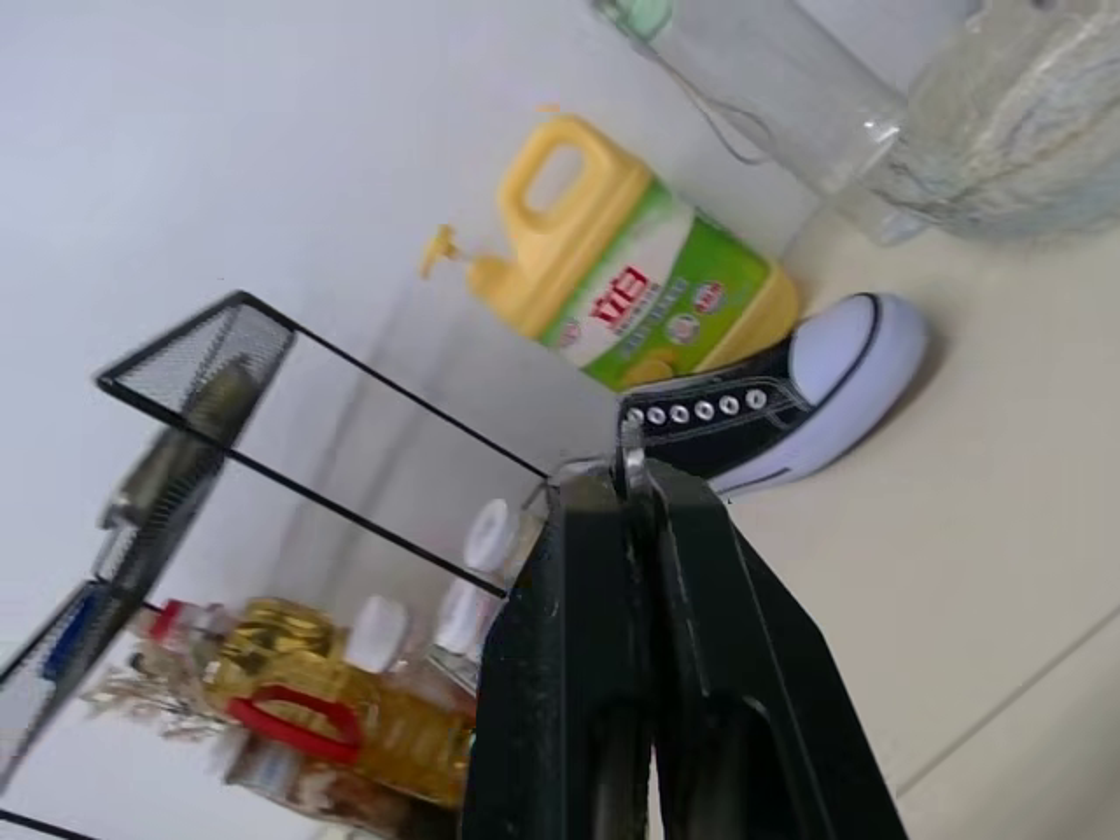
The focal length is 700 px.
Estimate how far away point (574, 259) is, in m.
0.469
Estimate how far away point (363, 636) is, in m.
0.501
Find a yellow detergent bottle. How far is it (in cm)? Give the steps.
Location: (623, 280)
Edge pixels: (567, 357), (683, 202)
Apparent size = √((683 − 567)² + (357 − 202)²) = 194 px
True size ≈ 13.4 cm
Distance from the camera = focal length × true size / apparent size = 700 × 13.4 / 194 = 48.4 cm
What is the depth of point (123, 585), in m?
0.424
